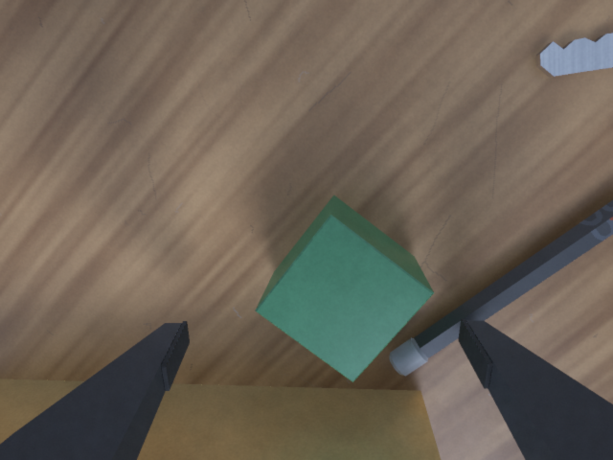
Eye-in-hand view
* **camera-nearest of the cube at <344, 289> and the surface at <384, 227>:** the cube at <344, 289>
* **the pencil at <506, 289> camera depth:** 11.5cm
* **the surface at <432, 2> distance from lens:** 10.7cm
